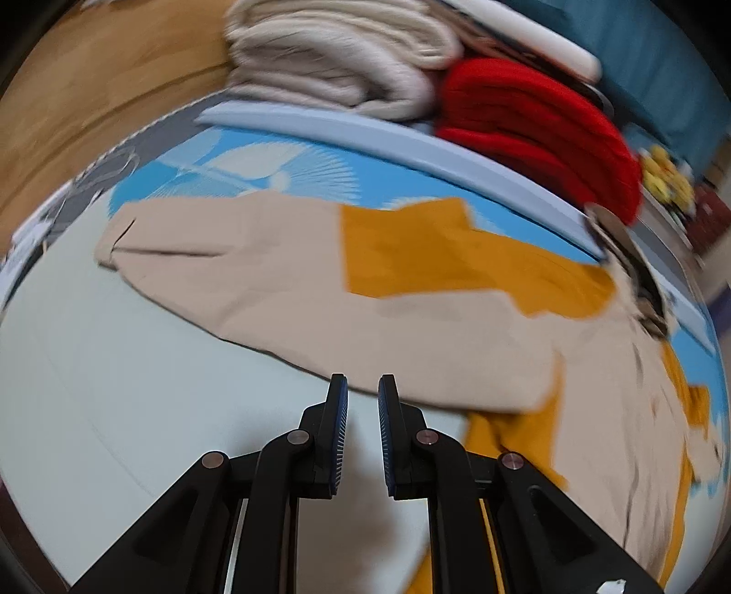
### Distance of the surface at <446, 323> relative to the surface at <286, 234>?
19.8 centimetres.

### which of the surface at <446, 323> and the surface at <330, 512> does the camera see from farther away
The surface at <446, 323>.

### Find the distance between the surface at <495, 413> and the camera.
21.8 centimetres.

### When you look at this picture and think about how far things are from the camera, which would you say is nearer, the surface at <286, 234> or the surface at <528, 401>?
The surface at <528, 401>.

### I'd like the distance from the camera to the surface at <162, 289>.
23.9 centimetres.

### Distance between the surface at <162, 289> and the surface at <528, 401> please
37.2 centimetres.

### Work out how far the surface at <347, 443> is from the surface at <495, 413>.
13.0 centimetres.

